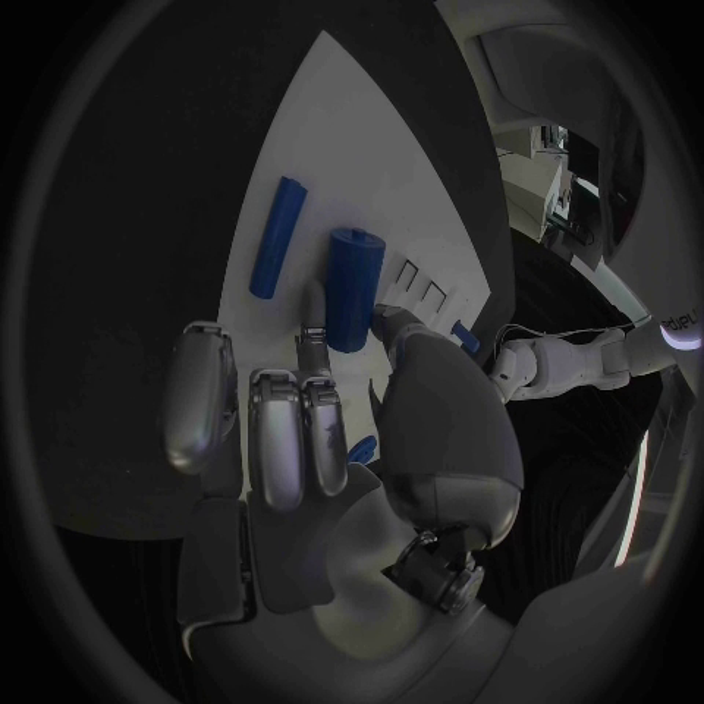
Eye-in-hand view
Tell me how wide the thick cylinder is. Answer in centimeters. ~3.0 centimetres
which one is more distant the thick cylinder or the thin bar The thick cylinder
